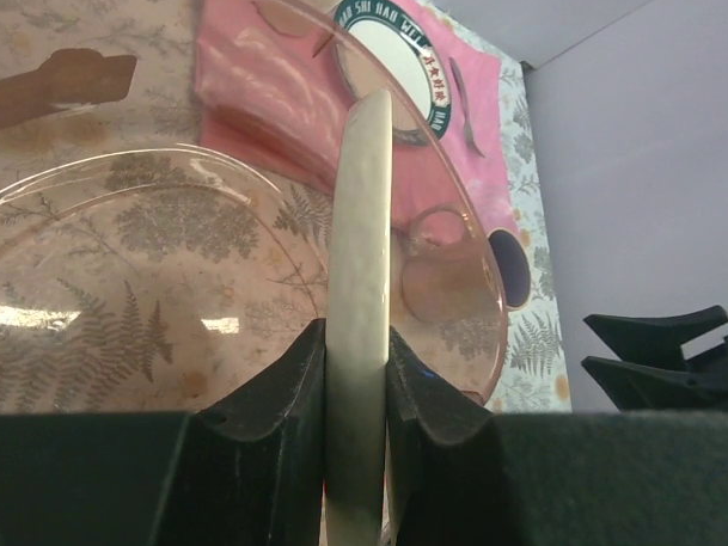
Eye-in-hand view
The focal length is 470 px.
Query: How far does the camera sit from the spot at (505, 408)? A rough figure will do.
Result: 62cm or so.
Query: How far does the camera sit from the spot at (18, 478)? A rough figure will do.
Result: 3cm or so.
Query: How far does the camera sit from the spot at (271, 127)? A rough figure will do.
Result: 41cm or so.
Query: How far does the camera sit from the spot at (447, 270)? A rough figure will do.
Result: 49cm or so.
